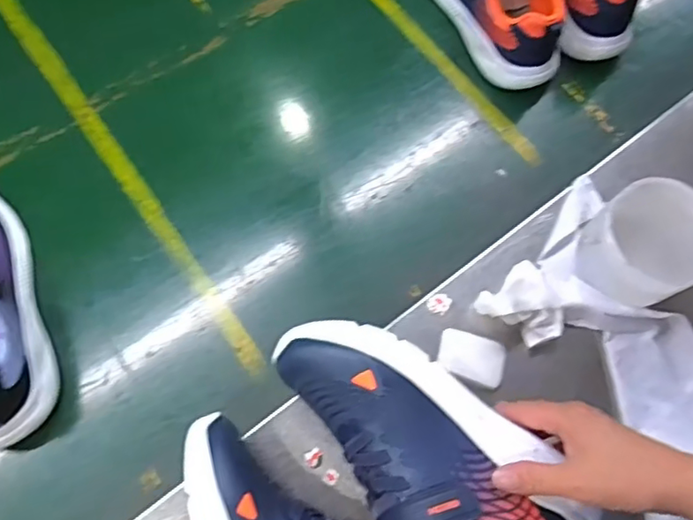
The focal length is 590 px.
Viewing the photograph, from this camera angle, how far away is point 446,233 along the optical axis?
0.574 metres

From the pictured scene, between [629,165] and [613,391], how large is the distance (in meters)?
0.232

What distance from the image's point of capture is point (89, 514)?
0.502m

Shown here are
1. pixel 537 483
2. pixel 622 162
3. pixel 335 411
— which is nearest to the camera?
pixel 537 483

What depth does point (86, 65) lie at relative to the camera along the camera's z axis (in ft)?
2.073

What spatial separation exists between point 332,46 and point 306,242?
8.98 inches

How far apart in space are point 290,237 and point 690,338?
1.234ft

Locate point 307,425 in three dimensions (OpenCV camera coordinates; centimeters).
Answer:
(-3.1, 13.5, 49.3)

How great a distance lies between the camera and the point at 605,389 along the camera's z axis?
0.504 metres

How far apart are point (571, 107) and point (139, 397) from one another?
525 millimetres

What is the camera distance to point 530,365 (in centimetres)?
51.3

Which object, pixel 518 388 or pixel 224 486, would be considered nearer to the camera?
pixel 224 486

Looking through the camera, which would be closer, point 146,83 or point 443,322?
point 443,322

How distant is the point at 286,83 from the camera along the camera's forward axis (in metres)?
0.630

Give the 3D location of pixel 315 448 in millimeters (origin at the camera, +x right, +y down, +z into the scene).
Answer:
(-24, 152, 488)

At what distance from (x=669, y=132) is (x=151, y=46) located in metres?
0.565

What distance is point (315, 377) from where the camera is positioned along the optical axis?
44.0 cm

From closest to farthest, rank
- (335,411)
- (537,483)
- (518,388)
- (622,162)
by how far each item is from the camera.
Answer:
(537,483)
(335,411)
(518,388)
(622,162)

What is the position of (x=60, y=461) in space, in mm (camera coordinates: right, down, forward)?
(-238, 167, 513)

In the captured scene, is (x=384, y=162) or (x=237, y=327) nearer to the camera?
(x=237, y=327)

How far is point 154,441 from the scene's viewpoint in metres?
0.514

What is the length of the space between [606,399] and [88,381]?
44.7 centimetres

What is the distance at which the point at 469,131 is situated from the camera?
2.032 feet
